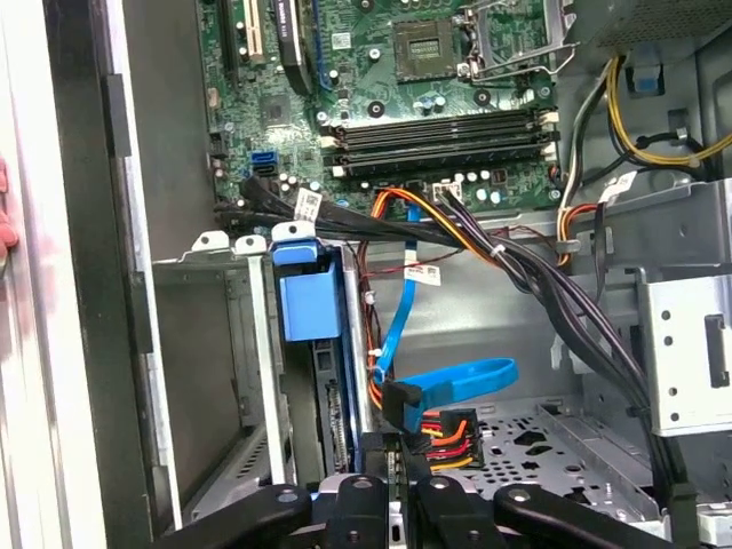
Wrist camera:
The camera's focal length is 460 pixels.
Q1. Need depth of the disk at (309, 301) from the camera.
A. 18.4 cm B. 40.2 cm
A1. A. 18.4 cm

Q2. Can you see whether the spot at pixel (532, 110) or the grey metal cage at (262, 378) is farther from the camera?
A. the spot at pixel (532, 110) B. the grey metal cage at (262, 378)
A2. A. the spot at pixel (532, 110)

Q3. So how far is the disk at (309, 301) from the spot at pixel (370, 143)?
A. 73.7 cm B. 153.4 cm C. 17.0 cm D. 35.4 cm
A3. C. 17.0 cm

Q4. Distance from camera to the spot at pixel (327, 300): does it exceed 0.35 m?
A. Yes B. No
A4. B. No

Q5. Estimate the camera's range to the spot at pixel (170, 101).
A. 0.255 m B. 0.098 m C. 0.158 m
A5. A. 0.255 m

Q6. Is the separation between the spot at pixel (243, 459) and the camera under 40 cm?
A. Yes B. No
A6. A. Yes

